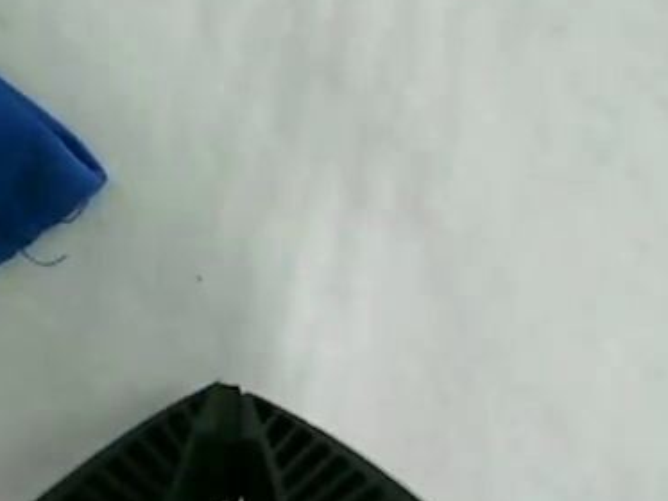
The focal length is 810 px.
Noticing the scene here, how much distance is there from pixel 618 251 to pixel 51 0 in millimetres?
98

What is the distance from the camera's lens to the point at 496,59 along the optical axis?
0.128 meters

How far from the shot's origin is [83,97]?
13.1 centimetres

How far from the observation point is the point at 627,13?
127mm

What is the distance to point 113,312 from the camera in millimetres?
132

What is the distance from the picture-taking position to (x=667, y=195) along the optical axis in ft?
0.420

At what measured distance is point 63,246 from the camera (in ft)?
0.430

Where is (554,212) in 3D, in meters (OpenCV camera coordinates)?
(0.034, -0.006, 0.129)

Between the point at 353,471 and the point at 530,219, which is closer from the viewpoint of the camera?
the point at 353,471

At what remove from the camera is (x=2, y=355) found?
5.25 inches

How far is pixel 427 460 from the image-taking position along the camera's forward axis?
132 mm

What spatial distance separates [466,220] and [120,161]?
0.056m

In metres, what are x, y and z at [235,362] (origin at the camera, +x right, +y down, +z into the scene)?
(-0.016, 0.018, 0.132)

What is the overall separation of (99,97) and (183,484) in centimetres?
6.5

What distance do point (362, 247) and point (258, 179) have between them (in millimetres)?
20

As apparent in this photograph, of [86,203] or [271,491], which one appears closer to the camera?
[271,491]

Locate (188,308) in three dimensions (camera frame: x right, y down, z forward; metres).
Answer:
(-0.024, 0.010, 0.132)

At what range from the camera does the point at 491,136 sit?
0.421 feet

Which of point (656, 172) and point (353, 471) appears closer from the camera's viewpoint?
point (353, 471)

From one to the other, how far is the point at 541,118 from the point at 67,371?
0.087 meters

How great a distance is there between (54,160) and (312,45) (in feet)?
0.142
